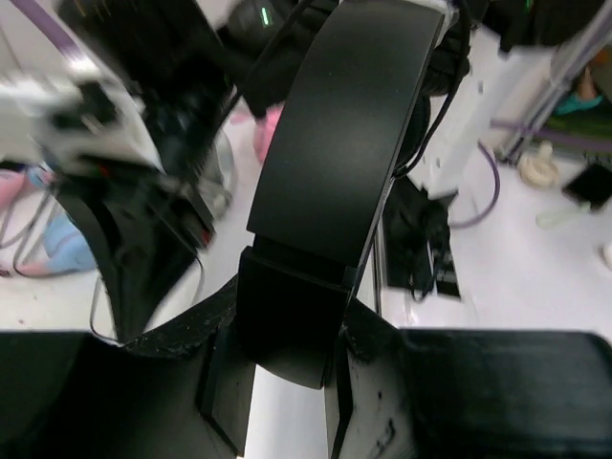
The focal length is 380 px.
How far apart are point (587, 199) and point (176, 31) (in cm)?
83.8

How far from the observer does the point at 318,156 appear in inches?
2.79

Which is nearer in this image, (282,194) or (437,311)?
(282,194)

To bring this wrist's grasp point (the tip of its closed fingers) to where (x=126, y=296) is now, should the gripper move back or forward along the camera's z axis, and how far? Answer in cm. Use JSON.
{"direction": "forward", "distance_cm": 9.4}

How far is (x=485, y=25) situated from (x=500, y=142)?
519mm

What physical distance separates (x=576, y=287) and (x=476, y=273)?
174mm

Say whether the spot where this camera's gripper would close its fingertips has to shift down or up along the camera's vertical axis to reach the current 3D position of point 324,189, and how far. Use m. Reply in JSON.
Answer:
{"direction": "up", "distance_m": 0.025}

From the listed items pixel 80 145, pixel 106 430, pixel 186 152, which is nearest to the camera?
pixel 106 430

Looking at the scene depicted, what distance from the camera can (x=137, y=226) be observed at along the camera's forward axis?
0.716ft

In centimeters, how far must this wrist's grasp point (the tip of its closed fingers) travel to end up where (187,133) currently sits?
15.0

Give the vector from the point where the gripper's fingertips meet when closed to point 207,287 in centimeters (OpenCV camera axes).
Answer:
(-13.4, 6.0, 38.0)

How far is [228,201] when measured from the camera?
0.594 metres

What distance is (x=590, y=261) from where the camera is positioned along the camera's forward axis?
0.660 metres

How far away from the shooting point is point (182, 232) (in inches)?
9.81

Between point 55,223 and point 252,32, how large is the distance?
15.04 inches

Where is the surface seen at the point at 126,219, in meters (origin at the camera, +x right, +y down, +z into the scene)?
(-0.103, -0.008, 0.215)

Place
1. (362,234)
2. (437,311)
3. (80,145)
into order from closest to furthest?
(362,234), (80,145), (437,311)

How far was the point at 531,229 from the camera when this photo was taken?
2.270ft

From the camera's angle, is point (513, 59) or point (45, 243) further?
point (45, 243)

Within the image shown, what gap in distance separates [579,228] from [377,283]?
447 mm

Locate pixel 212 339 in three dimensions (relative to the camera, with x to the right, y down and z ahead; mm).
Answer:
(-19, 22, 78)

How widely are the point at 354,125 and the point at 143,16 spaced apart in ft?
0.661

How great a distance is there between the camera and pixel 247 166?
69.5 cm

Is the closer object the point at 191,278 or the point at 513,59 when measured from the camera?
the point at 513,59

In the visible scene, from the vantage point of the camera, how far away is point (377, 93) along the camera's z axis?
7.0 centimetres

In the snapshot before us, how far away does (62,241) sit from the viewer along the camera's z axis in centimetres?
47.0

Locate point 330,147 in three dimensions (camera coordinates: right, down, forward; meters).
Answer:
(0.005, -0.016, 0.071)
